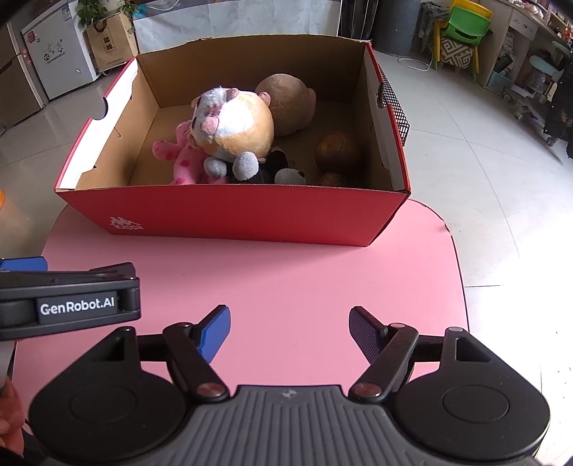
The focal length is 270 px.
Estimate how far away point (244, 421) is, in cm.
4.7
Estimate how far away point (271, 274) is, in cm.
27.0
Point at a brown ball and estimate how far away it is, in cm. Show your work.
Position in the image: (337, 154)
Edges: (315, 150), (362, 155)
Apparent size = √((362 − 315)² + (155 − 150)²) = 47 px
Physical size ≈ 5.0 cm
Distance from the camera = focal length × physical size / apparent size = 270 × 5.0 / 47 = 28.7 cm
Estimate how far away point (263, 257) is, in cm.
27.8
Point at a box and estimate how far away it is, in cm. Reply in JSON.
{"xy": [112, 178], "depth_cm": 27.6}
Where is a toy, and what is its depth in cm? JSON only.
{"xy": [293, 102], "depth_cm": 28.2}
